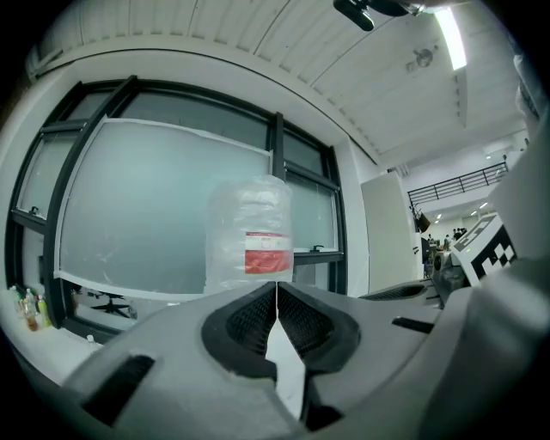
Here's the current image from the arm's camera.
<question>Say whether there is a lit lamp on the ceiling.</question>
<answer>Yes, there is.</answer>
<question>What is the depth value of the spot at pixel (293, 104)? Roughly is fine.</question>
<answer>110 cm.</answer>
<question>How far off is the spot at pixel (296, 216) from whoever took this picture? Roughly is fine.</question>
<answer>116 cm.</answer>
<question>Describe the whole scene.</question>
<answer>A wide fisheye view shows a gray gripper with black ridged fingers in front of a translucent, plastic-wrapped object bearing a red and white label. Behind it is a large dark-framed window with pale panes, and some small bottles stand on a ledge at the left. A white ceiling with a bright light is overhead, and a railing and a black-and-white patterned marker are visible on the right.</answer>
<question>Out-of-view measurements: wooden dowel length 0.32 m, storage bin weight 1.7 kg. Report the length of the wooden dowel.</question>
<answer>0.32 m</answer>
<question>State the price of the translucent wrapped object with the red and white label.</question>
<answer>The photo doesn't show what it costs, so I can't tell.</answer>
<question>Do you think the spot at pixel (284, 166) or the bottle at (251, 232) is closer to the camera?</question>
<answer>The bottle at (251, 232).</answer>
